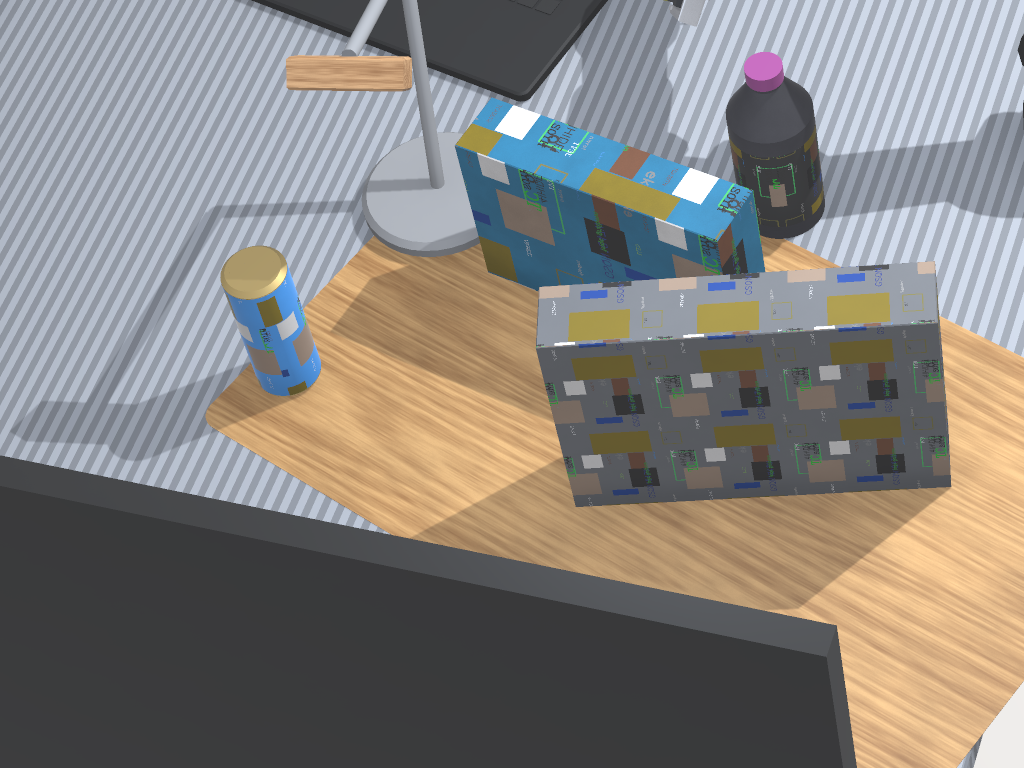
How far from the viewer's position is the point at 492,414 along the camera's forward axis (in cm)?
240.6

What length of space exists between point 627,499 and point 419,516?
0.163m

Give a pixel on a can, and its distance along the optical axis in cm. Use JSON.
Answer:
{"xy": [271, 320], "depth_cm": 236.9}

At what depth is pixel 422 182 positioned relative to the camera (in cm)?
254.1

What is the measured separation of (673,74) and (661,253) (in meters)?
0.315

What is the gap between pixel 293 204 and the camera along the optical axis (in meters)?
2.574

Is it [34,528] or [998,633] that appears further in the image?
[998,633]

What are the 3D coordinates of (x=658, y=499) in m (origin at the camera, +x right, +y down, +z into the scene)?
(0.111, 0.088, 2.325)

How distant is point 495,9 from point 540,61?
0.078 metres

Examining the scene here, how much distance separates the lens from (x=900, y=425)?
223.5cm

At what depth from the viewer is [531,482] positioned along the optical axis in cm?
236.0

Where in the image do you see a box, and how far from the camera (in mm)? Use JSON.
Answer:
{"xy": [596, 207], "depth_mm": 2326}

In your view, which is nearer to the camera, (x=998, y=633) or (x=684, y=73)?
(x=998, y=633)

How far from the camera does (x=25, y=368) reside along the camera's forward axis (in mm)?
2513

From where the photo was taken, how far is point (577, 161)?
7.675 feet

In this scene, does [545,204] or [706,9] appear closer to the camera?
[545,204]

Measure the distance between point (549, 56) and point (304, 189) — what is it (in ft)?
0.786

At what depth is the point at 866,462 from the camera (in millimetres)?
2274

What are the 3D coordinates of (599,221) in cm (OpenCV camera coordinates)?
(6.7, -12.4, 233.9)
